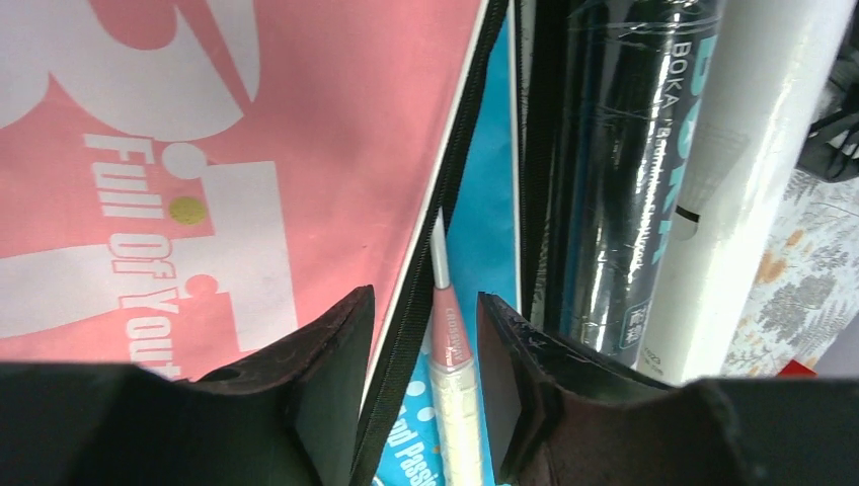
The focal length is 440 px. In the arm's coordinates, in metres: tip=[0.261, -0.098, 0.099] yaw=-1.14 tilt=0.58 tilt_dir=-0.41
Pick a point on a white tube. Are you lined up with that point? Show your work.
White tube: pixel (779, 37)
Where the gripper would land: (381, 248)
Offset right in the image ≈ 0.210 m
Offset up in the image ≈ 0.077 m
Image right, in the arm's axes = (cos(yaw), sin(yaw)) = (cos(-1.14), sin(-1.14)) = (0.418, -0.909)
Image up, in the arm's axes = (-sin(yaw), cos(yaw)) = (0.909, 0.418)
Move = offset right × image right + offset up × image up = 0.210 × (0.418, -0.909) + 0.077 × (0.909, 0.418) = (0.158, -0.159) m
Target = tip + move = (0.261, -0.098) + (0.158, -0.159) = (0.419, -0.257) m
Length of the move = √(0.158² + (-0.159)²) = 0.224 m
Lined up (within 0.02 m)? 0.224 ≥ 0.02, so no
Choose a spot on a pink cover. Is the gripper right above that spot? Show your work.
Pink cover: pixel (222, 126)
Where the gripper would land: (381, 248)
Offset right in the image ≈ -0.051 m
Offset up in the image ≈ 0.054 m
Image right, in the arm's axes = (cos(yaw), sin(yaw)) = (cos(-1.14), sin(-1.14)) = (0.418, -0.909)
Image up, in the arm's axes = (-sin(yaw), cos(yaw)) = (0.909, 0.418)
Move = offset right × image right + offset up × image up = -0.051 × (0.418, -0.909) + 0.054 × (0.909, 0.418) = (0.028, 0.069) m
Target = tip + move = (0.261, -0.098) + (0.028, 0.069) = (0.289, -0.029) m
Length of the move = √(0.028² + 0.069²) = 0.074 m
Lined up (within 0.02 m)? 0.074 ≥ 0.02, so no
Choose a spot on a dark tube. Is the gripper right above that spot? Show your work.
Dark tube: pixel (651, 35)
Where the gripper would land: (381, 248)
Offset right in the image ≈ 0.116 m
Offset up in the image ≈ 0.080 m
Image right, in the arm's axes = (cos(yaw), sin(yaw)) = (cos(-1.14), sin(-1.14)) = (0.418, -0.909)
Image up, in the arm's axes = (-sin(yaw), cos(yaw)) = (0.909, 0.418)
Move = offset right × image right + offset up × image up = 0.116 × (0.418, -0.909) + 0.080 × (0.909, 0.418) = (0.121, -0.072) m
Target = tip + move = (0.261, -0.098) + (0.121, -0.072) = (0.382, -0.170) m
Length of the move = √(0.121² + (-0.072)²) = 0.141 m
Lined up (within 0.02 m)? 0.141 ≥ 0.02, so no
